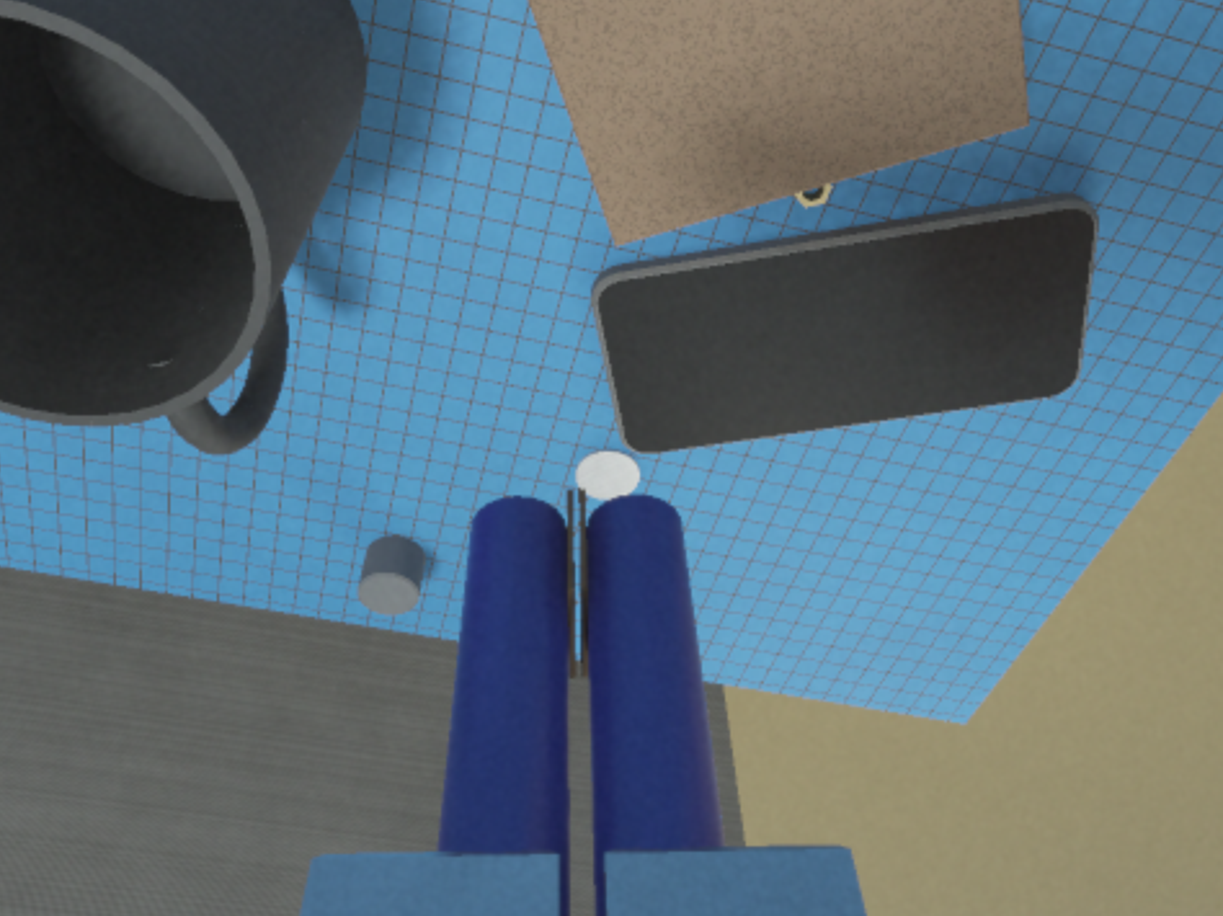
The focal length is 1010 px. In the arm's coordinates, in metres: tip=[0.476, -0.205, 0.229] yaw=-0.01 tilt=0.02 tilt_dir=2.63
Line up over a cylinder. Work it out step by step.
Cylinder: pixel (390, 576)
Spot straight below the gripper: (578, 105)
Offset right in the image ≈ -0.068 m
Offset up in the image ≈ -0.168 m
Image right, in the arm's axes = (cos(yaw), sin(yaw)) = (cos(-0.01), sin(-0.01)) = (1.000, -0.010)
Image up, in the arm's axes = (-sin(yaw), cos(yaw)) = (0.010, 1.000)
Move = offset right * image right + offset up * image up = -0.068 * (1.000, -0.010) + (-0.168) * (0.010, 1.000) = (-0.070, -0.167) m
Target = tip + move = (0.476, -0.205) + (-0.070, -0.167) = (0.406, -0.372) m
Distance to move = sqrt((-0.070)^2 + (-0.167)^2) = 0.181 m
Already lined up (within 0.02 m)? 0.181 >= 0.02, so no
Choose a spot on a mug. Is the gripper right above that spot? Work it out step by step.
Mug: pixel (83, 176)
Spot straight below the gripper: (578, 105)
Offset right in the image ≈ -0.134 m
Offset up in the image ≈ -0.011 m
Image right, in the arm's axes = (cos(yaw), sin(yaw)) = (cos(-0.01), sin(-0.01)) = (1.000, -0.010)
Image up, in the arm's axes = (-sin(yaw), cos(yaw)) = (0.010, 1.000)
Move = offset right * image right + offset up * image up = -0.134 * (1.000, -0.010) + (-0.011) * (0.010, 1.000) = (-0.134, -0.010) m
Target = tip + move = (0.476, -0.205) + (-0.134, -0.010) = (0.342, -0.215) m
Distance to move = sqrt((-0.134)^2 + (-0.010)^2) = 0.134 m
Lined up (within 0.02 m)? 0.134 >= 0.02, so no
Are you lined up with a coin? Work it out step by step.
Coin: pixel (607, 473)
Spot straight below the gripper: (578, 105)
Offset right in the image ≈ 0.009 m
Offset up in the image ≈ -0.136 m
Image right, in the arm's axes = (cos(yaw), sin(yaw)) = (cos(-0.01), sin(-0.01)) = (1.000, -0.010)
Image up, in the arm's axes = (-sin(yaw), cos(yaw)) = (0.010, 1.000)
Move = offset right * image right + offset up * image up = 0.009 * (1.000, -0.010) + (-0.136) * (0.010, 1.000) = (0.008, -0.136) m
Target = tip + move = (0.476, -0.205) + (0.008, -0.136) = (0.484, -0.341) m
Distance to move = sqrt(0.008^2 + (-0.136)^2) = 0.136 m
Lined up (within 0.02 m)? 0.136 >= 0.02, so no
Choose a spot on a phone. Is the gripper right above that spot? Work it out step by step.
Phone: pixel (850, 323)
Spot straight below the gripper: (578, 105)
Offset right in the image ≈ 0.085 m
Offset up in the image ≈ -0.068 m
Image right, in the arm's axes = (cos(yaw), sin(yaw)) = (cos(-0.01), sin(-0.01)) = (1.000, -0.010)
Image up, in the arm's axes = (-sin(yaw), cos(yaw)) = (0.010, 1.000)
Move = offset right * image right + offset up * image up = 0.085 * (1.000, -0.010) + (-0.068) * (0.010, 1.000) = (0.084, -0.069) m
Target = tip + move = (0.476, -0.205) + (0.084, -0.069) = (0.560, -0.274) m
Distance to move = sqrt(0.084^2 + (-0.069)^2) = 0.109 m
Lined up (within 0.02 m)? 0.109 >= 0.02, so no
